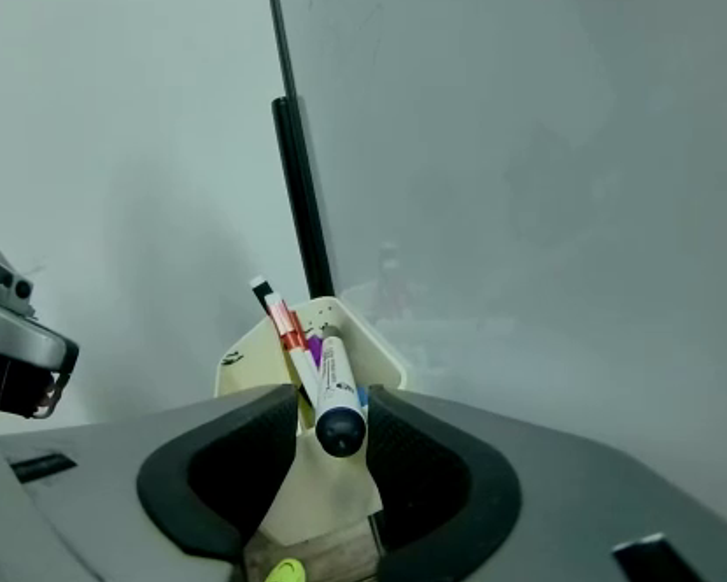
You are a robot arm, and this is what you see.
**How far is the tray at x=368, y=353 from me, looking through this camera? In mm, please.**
153 mm

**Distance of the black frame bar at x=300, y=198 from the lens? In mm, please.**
195 mm

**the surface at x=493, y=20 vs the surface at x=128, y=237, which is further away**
The surface at x=128, y=237

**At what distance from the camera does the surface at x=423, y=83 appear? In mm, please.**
55 mm

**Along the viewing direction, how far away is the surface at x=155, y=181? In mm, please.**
447 mm

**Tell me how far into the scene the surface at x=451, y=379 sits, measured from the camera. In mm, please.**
88 mm

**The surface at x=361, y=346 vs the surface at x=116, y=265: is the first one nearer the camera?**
Yes

